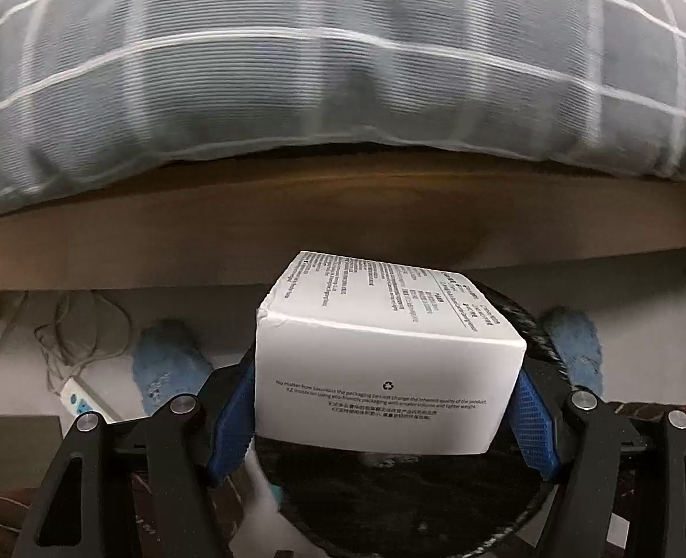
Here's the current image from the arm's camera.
The spot at (508, 367) closer than 50 mm to the lens? Yes or no?
no
Is the spot at (196, 118) farther from the camera than the spot at (616, 357)? Yes or no?
no
What depth would a depth sensor at the camera report for the white cardboard box at (384, 381)? In millimeters, please.
about 88 mm
Between the spot at (618, 323) and the white cardboard box at (384, 381), how far is it? In millimeters, please.
about 713 mm
am i right that the spot at (618, 323) is further from camera than the spot at (174, 372)
Yes or no?
yes
The spot at (616, 357) to the spot at (162, 429), how far? In millimeters, please.
about 751 mm
